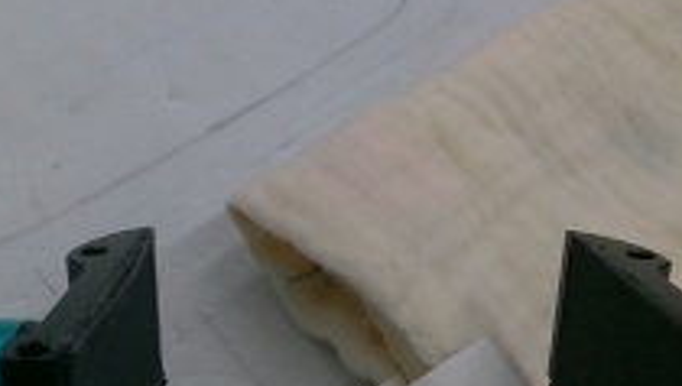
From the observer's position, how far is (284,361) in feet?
0.392

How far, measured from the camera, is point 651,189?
0.138 meters

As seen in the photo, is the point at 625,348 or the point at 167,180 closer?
the point at 625,348

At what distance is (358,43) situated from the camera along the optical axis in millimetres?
166

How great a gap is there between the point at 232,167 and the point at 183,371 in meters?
0.043

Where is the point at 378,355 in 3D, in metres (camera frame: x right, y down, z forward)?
(0.006, 0.026, 0.114)

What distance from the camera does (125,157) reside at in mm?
136

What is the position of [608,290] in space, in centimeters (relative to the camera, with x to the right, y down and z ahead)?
(3.1, 1.2, 8.5)

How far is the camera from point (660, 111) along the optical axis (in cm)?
14.9

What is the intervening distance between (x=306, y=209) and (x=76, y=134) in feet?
0.178

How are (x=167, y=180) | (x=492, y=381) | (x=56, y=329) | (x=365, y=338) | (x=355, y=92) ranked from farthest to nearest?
(x=355, y=92) > (x=167, y=180) > (x=365, y=338) > (x=492, y=381) > (x=56, y=329)

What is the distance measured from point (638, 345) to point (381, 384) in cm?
4.3

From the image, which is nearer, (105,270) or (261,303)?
(105,270)

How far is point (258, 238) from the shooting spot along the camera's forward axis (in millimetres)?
117

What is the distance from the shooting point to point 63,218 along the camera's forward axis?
0.126m

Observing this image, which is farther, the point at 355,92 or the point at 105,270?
the point at 355,92

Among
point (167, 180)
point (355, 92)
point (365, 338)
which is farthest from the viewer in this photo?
point (355, 92)

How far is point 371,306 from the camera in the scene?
10.4 cm

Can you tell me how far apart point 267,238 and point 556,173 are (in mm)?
58

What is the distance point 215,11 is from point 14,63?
0.150ft

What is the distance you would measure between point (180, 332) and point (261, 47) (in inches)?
2.78

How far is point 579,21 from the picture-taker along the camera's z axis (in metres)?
0.156

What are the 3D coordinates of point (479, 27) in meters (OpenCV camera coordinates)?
(0.033, -0.040, 0.177)
